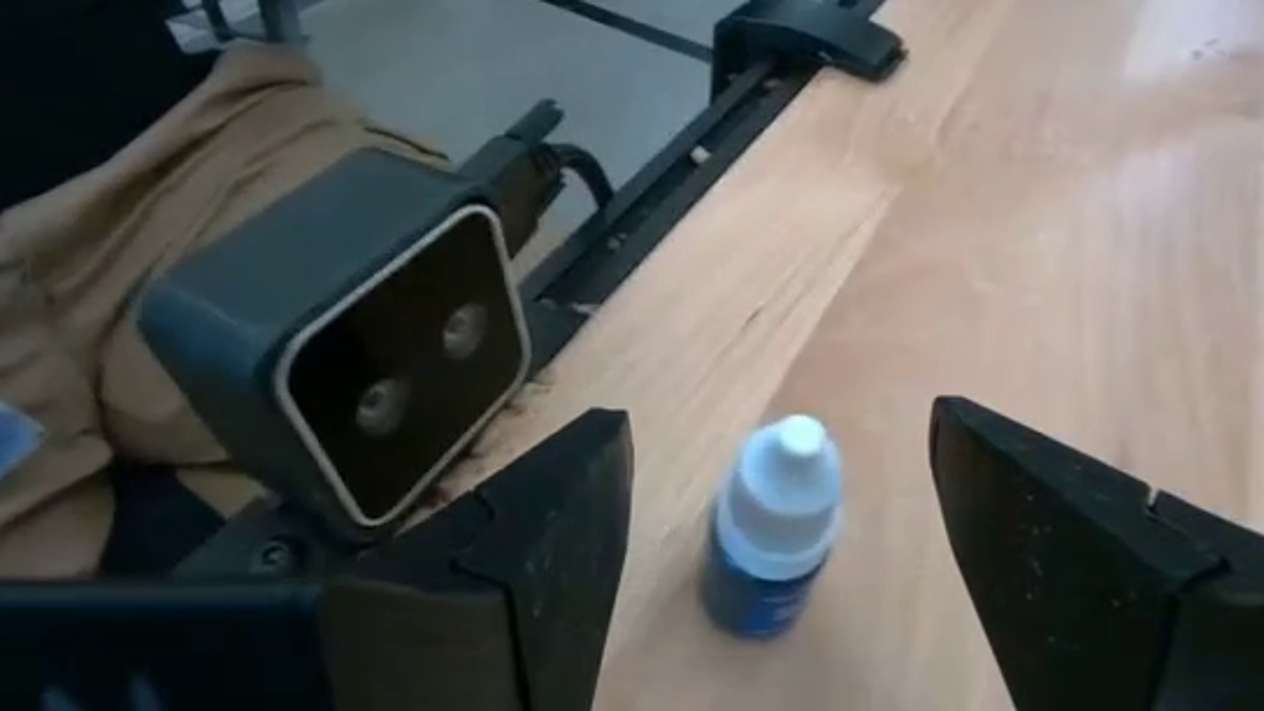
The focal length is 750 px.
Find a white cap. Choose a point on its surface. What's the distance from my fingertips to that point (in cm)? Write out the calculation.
Where the fingertips would meet: pixel (785, 424), depth ~ 10.9 cm
White cap: pixel (779, 512), depth ~ 9.7 cm
Ahead = object depth - fingertip depth = 9.7 - 10.9 = -1.2 cm
Right of the fingertips ~ -0.2 cm
Down from the fingertips ~ 0.9 cm
Straight-line distance = sqrt(ahead**2 + right**2 + down**2) = sqrt((-1.2)**2 + (-0.2)**2 + 0.9**2) = 1.5 cm
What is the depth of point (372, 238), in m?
0.105
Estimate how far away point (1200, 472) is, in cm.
15.3
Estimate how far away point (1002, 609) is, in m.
0.086
